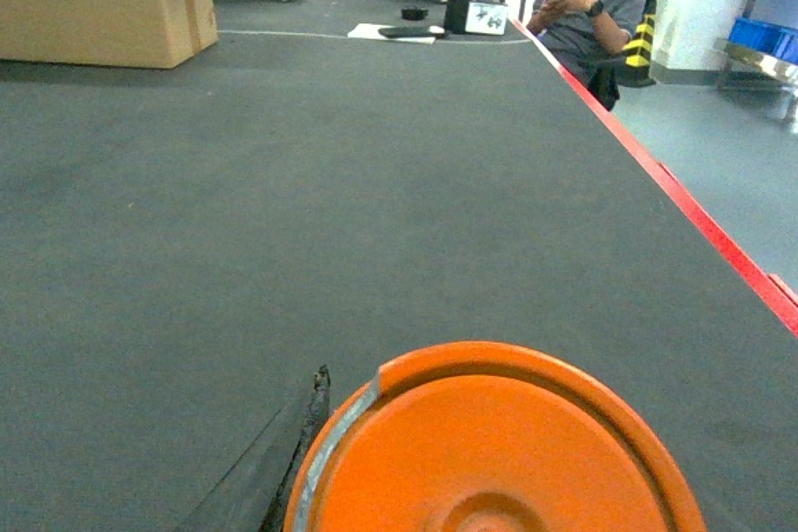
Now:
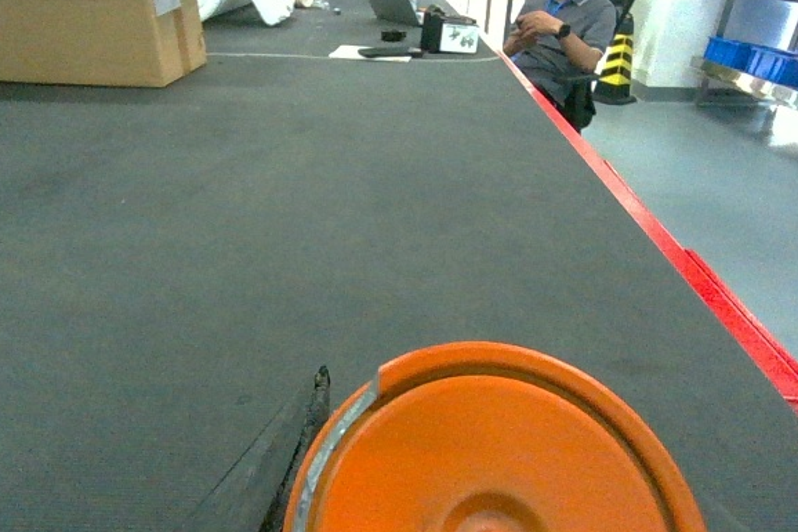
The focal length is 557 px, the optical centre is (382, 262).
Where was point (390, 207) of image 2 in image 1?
[425, 215]
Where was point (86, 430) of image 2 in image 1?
[88, 504]
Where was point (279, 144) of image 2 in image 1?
[299, 136]
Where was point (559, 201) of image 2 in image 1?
[612, 209]
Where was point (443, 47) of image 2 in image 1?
[469, 28]
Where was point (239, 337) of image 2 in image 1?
[265, 380]
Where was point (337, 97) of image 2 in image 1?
[359, 82]
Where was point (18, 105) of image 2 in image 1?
[16, 87]
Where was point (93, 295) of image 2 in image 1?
[96, 320]
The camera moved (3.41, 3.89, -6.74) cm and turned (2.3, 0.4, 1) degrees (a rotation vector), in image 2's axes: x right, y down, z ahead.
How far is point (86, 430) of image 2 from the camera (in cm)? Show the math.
Same point in image 1: (88, 504)
Lens distortion: small
Without the rotation = (88, 504) rotated by (-2.3, -0.4, -1) degrees = (82, 537)
Parallax in y = 537 - 430 = 107 px
Pixels from centre = 537 - 262 = 275 px
Depth = (focal length · move down - pixels from centre · move ahead) / parallax = (557 · 3.89 - 275 · (-6.74)) / 107 = (2166.73 - (-1853.5)) / 107 = 4020.23 / 107 = 37.6 cm
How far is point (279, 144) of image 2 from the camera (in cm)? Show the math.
Same point in image 1: (299, 136)
Lens distortion: small
Without the rotation = (299, 136) rotated by (-2.3, -0.4, -1) degrees = (294, 161)
Parallax in y = 161 - 144 = 17 px
Pixels from centre = 161 - 262 = -101 px
Depth = (focal length · move down - pixels from centre · move ahead) / parallax = (557 · 3.89 - (-101) · (-6.74)) / 17 = (2166.73 - 680.74) / 17 = 1485.99 / 17 = 87.4 cm
